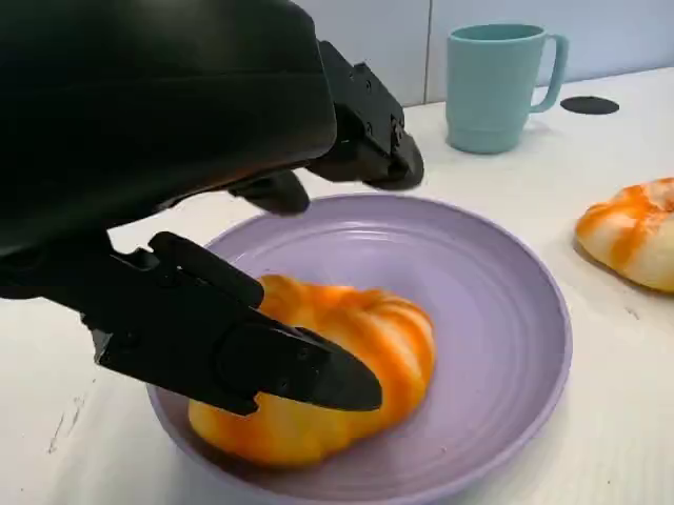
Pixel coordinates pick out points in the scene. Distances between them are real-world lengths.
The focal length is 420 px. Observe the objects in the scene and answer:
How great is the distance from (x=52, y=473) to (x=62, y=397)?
0.124 feet

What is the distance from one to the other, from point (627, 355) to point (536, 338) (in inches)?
1.85

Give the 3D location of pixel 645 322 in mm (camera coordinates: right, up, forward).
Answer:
(140, -32, 190)

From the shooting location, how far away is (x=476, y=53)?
0.285 m

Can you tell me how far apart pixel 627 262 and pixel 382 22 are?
0.984 ft

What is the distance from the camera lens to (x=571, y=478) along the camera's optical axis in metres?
0.144

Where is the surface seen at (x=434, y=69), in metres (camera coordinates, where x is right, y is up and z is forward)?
(0.091, 0.184, 0.410)

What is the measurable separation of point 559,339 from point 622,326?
5.6 centimetres

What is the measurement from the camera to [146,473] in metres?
0.157

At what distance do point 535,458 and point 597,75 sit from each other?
0.451 metres

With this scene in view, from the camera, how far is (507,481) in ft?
0.477

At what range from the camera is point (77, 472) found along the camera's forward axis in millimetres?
159

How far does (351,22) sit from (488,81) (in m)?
0.153

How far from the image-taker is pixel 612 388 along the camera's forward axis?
168mm

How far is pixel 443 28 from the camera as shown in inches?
15.16

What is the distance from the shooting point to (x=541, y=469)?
147 mm

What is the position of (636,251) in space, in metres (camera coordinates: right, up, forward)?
(0.136, 0.001, 0.191)

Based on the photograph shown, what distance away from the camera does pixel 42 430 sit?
175 millimetres
